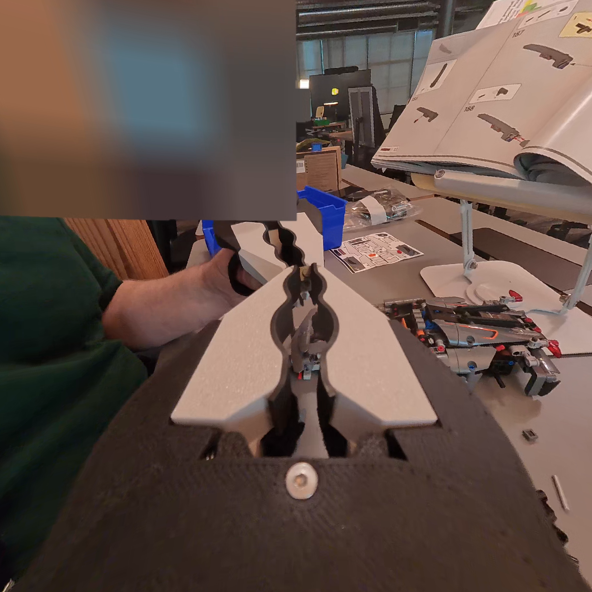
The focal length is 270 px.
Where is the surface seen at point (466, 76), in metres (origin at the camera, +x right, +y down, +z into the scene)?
(0.236, -0.303, 0.361)

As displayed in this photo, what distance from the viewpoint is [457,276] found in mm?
455

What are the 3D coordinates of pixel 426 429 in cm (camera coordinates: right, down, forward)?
(3.0, 3.1, 6.1)

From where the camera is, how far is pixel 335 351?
0.268 ft

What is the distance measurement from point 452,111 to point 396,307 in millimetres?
278

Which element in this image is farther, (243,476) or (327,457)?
(327,457)

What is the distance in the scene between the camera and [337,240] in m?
0.608

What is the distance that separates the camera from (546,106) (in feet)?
0.901

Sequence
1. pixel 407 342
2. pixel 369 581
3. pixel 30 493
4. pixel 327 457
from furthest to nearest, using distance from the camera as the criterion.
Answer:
pixel 327 457 > pixel 30 493 > pixel 407 342 > pixel 369 581

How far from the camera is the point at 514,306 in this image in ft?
1.204

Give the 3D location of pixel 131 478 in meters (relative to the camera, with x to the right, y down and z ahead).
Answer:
(-0.032, 0.035, 0.055)

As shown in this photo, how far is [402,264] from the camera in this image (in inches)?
20.40

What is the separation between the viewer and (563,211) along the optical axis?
258 millimetres

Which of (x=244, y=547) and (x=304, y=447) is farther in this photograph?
(x=304, y=447)

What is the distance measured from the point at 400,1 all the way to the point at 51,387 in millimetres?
7127

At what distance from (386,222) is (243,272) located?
0.586 meters

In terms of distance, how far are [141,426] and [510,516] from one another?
76mm

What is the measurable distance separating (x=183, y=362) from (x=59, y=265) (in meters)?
0.253

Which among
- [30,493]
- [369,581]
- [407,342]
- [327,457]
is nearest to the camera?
[369,581]

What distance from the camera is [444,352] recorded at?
27.1cm

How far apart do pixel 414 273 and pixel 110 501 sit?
512 mm

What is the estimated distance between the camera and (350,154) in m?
3.968
